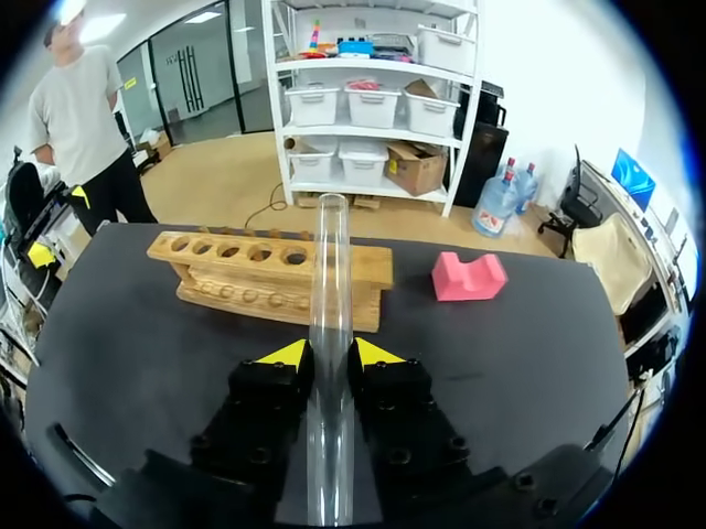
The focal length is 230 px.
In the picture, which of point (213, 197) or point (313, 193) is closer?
point (313, 193)

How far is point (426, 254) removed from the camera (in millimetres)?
295

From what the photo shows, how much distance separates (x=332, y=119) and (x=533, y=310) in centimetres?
131.4

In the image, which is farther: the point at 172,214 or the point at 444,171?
the point at 172,214

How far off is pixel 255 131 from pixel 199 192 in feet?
5.265

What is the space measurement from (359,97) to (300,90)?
32.2 centimetres

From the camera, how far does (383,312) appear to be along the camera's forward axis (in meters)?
0.239

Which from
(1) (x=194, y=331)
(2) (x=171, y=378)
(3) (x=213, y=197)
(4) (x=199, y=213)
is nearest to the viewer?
(2) (x=171, y=378)

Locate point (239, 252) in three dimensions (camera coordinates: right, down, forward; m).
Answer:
(-0.081, -0.003, 0.182)

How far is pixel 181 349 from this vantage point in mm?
199

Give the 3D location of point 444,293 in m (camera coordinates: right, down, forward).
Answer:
(0.116, 0.041, 0.236)

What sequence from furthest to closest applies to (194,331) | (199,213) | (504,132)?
(199,213), (504,132), (194,331)

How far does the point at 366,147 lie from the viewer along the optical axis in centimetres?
138.9

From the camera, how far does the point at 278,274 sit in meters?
0.171

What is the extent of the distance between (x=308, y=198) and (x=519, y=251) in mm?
1591

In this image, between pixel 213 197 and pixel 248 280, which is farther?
pixel 213 197

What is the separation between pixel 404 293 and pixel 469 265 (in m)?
0.089

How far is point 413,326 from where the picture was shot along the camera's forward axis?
0.743ft

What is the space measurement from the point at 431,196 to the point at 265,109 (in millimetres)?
2615

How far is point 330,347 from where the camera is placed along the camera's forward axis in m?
0.103

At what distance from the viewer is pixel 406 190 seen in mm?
1445

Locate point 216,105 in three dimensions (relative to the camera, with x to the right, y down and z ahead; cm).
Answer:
(-178.7, -224.0, 255.2)

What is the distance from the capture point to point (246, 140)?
8.819 ft
